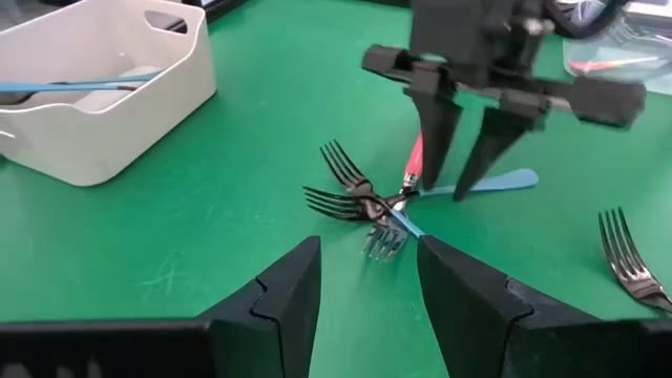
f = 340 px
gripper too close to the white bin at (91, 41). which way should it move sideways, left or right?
right
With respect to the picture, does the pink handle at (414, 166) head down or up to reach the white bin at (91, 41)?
up
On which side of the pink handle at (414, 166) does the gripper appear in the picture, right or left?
left
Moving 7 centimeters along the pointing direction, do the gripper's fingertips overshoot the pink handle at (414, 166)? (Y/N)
N.
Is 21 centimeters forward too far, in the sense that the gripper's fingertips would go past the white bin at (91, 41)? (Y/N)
N.
